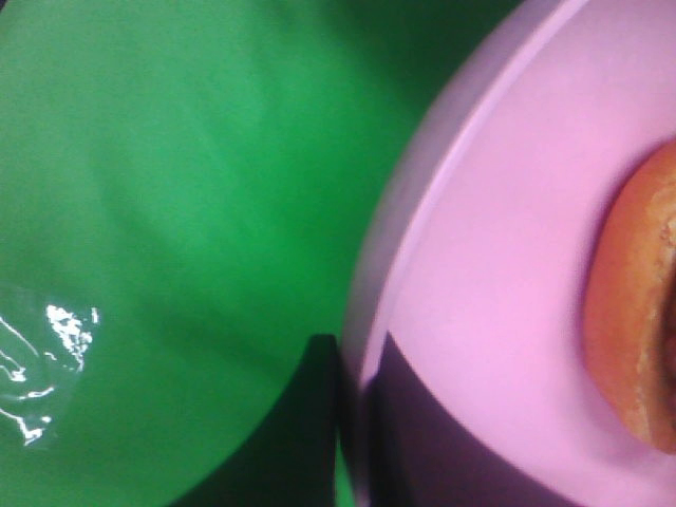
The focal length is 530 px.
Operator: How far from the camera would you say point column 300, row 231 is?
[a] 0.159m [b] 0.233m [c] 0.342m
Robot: b
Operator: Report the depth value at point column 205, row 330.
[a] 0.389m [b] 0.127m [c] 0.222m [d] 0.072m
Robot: c
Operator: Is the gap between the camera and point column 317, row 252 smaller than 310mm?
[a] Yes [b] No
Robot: a
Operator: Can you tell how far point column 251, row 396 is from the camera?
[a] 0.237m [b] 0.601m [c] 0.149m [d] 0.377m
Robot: a
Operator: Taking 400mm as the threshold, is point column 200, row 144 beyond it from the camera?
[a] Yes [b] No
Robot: b
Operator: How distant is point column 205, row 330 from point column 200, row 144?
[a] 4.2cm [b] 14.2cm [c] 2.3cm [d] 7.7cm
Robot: d
